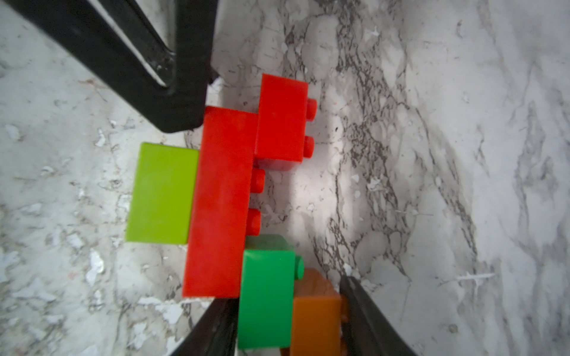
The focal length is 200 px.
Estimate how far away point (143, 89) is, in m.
0.061
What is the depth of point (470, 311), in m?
0.125
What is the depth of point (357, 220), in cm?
11.5
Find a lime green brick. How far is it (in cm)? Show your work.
Pixel: (165, 178)
Edge pixels: (133, 191), (192, 199)
Apparent size = sqrt((192 - 133)**2 + (199 - 191)**2) = 60 px
Physical size ~ 1.9 cm
Depth = focal length * physical size / apparent size = 200 * 1.9 / 60 = 6.3 cm
